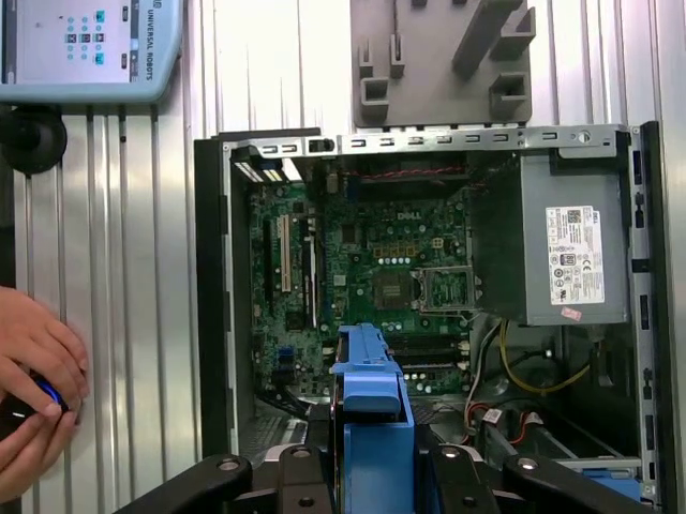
* **the spot at (x=407, y=171) depth value:** 0.335 meters
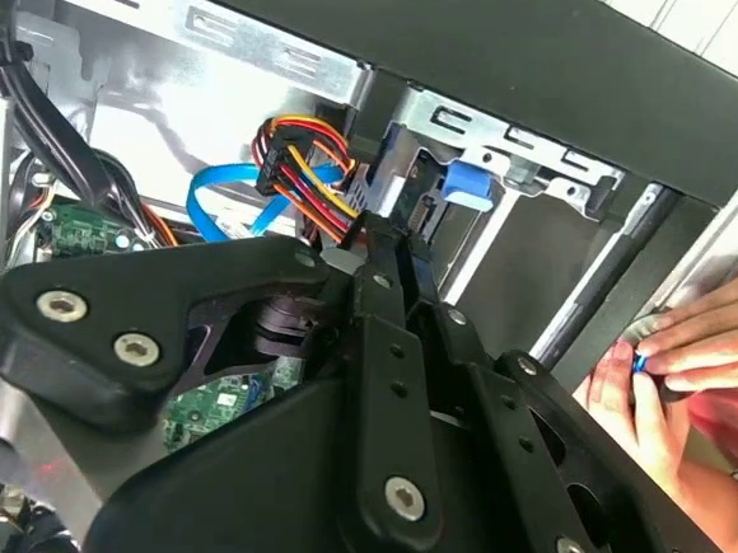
* **the spot at (x=166, y=8) depth value:** 0.118 meters
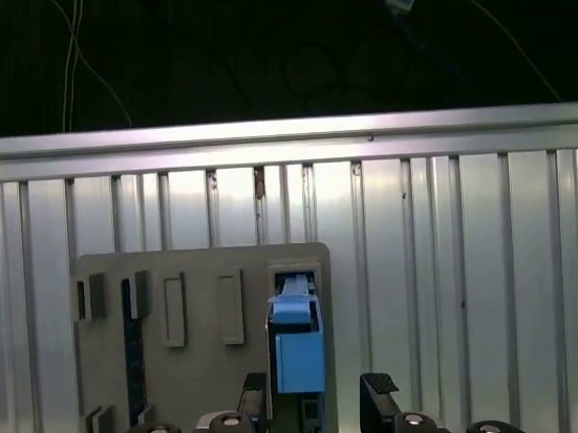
* **the spot at (x=228, y=211) depth value:** 0.345 meters
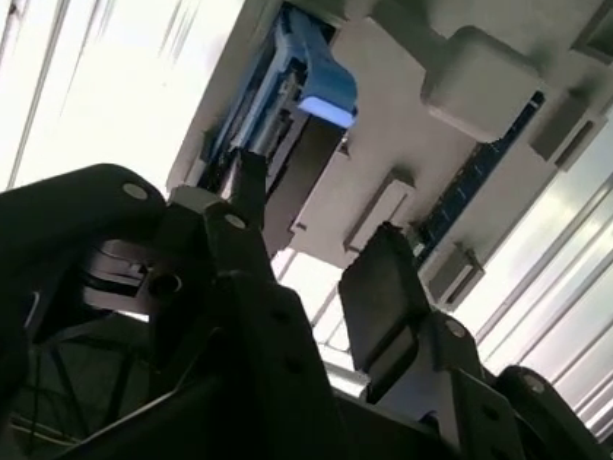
* **the spot at (x=477, y=50) depth value:** 0.185 meters
